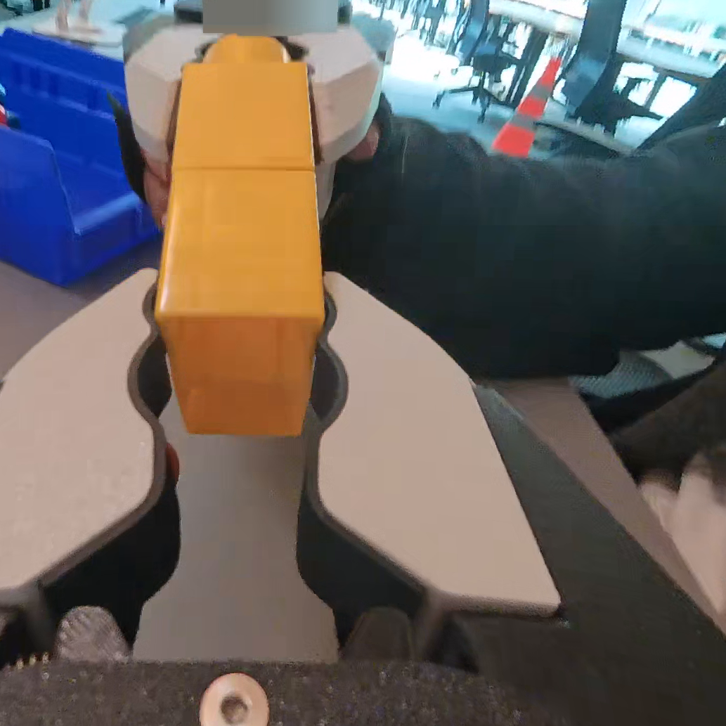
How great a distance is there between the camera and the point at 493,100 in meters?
4.54

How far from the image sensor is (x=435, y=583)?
69 millimetres

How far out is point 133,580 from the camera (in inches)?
2.73

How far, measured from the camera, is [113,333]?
0.10m

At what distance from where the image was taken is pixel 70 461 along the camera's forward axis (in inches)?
2.84

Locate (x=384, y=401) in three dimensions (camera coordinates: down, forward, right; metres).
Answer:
(0.005, 0.093, 0.002)

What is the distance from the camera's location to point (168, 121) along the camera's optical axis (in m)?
0.14

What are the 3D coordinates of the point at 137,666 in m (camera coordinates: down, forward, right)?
(0.028, 0.051, -0.021)

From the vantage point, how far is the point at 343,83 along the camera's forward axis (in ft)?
0.50

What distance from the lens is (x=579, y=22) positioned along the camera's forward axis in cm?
455.4

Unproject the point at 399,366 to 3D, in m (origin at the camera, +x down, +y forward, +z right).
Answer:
(0.000, 0.101, 0.005)

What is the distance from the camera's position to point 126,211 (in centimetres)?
34.8
